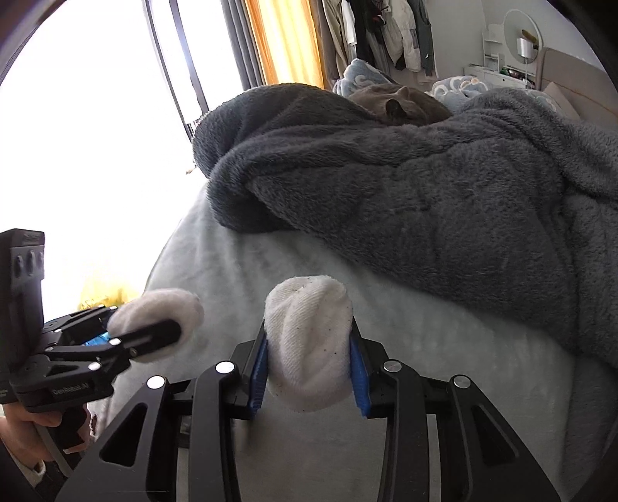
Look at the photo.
Depth estimate for the dark grey fleece blanket at pixel column 425, row 193, please. In meters, please. Round it. Answer: 0.19 m
Compute the depth of the spot at column 473, row 278 in camera coordinates. In meters, please. Round it. Answer: 0.16 m
Do you think the spot at column 148, row 339 or the spot at column 316, row 95 is closer to the camera? Answer: the spot at column 148, row 339
How far is the dark grey fleece blanket at pixel column 425, row 193 away from the spot at column 316, row 95? In meters, please. Round it. Answer: 0.21 m
Could you check which is nearer to the camera, the spot at column 365, row 330 or the spot at column 270, row 300? Answer: the spot at column 270, row 300
Is the spot at column 406, row 379 or is the spot at column 256, row 100 the farther one from the camera? Answer: the spot at column 256, row 100
Can you measure the spot at column 270, row 300 to the spot at column 365, row 330? In meters, please. Round it. Answer: 0.11 m
